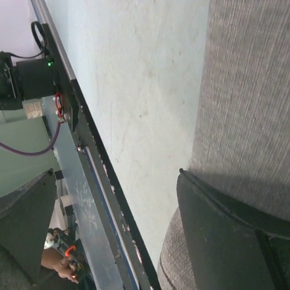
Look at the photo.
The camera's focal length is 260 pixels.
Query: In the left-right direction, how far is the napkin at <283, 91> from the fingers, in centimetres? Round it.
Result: right by 5
